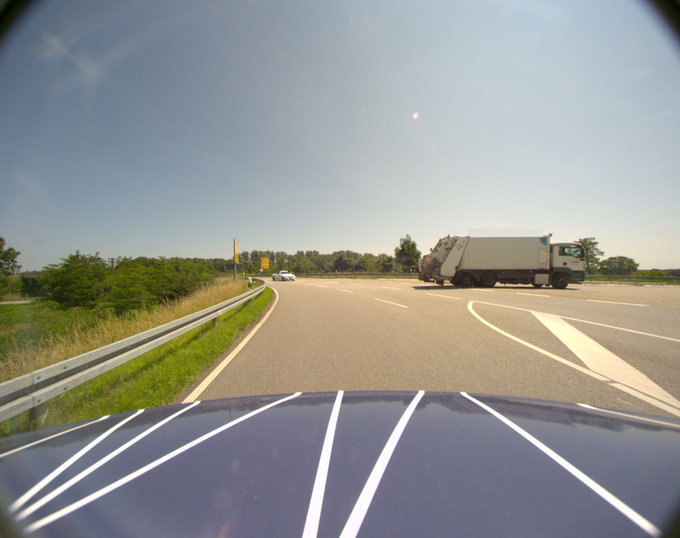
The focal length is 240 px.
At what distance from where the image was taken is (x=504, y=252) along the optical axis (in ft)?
50.8

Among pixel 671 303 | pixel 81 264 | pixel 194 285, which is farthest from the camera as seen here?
pixel 81 264

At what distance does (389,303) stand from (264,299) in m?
6.20

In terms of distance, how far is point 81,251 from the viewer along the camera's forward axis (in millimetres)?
42778

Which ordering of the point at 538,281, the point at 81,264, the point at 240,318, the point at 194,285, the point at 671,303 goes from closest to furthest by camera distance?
the point at 240,318, the point at 671,303, the point at 538,281, the point at 194,285, the point at 81,264

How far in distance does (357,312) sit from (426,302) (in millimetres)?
3639

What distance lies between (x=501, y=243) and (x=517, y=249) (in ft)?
3.18

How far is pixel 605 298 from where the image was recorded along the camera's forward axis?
34.0 ft

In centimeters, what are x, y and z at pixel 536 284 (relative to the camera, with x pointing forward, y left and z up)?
(1522, -1244, -81)

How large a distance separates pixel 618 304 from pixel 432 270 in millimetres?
8769

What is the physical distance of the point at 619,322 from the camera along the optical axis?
238 inches

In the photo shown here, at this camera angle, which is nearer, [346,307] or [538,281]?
[346,307]

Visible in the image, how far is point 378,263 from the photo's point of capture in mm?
48022

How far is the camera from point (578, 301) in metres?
9.28

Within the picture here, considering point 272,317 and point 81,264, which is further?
point 81,264

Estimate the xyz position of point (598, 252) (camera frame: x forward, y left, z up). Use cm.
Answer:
(3405, -3670, 271)

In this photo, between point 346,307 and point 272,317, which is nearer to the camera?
point 272,317

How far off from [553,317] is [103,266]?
65255 mm

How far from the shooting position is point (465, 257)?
1599cm

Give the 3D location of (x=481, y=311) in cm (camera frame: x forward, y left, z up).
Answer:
(829, -486, -138)

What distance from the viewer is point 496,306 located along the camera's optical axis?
9227 mm

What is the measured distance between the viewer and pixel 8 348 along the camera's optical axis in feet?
17.4

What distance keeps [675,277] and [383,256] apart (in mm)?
42439
